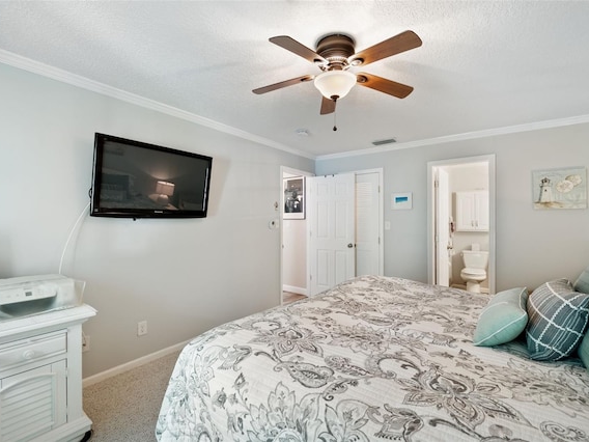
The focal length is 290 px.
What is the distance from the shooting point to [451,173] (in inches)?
209

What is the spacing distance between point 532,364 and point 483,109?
2.46 meters

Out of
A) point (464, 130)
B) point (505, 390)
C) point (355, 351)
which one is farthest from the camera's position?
point (464, 130)

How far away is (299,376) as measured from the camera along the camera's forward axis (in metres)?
1.12

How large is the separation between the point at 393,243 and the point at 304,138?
1935 mm

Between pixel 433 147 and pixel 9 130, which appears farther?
pixel 433 147

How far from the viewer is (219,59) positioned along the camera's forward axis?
1.96m

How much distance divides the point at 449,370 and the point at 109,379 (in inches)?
102

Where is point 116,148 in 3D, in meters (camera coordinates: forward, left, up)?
(2.34, 1.41, 0.57)

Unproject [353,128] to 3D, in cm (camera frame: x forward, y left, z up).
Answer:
(338, -69, 108)

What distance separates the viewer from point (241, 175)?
358 cm

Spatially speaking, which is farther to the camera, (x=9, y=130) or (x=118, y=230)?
(x=118, y=230)

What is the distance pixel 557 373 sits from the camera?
1126mm

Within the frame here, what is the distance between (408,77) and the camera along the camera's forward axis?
2.18 meters

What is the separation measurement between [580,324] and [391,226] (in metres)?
3.05

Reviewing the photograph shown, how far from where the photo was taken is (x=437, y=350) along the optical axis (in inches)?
52.6

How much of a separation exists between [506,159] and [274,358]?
3563 millimetres

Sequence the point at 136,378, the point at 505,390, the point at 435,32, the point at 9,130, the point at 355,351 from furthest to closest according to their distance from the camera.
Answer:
the point at 136,378 → the point at 9,130 → the point at 435,32 → the point at 355,351 → the point at 505,390

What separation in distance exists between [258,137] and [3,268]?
2693 millimetres

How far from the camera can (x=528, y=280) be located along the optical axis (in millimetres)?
3242

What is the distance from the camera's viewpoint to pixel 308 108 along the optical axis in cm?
280

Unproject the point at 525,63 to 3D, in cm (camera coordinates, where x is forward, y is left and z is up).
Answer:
(196, -158, 108)

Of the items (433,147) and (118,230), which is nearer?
(118,230)
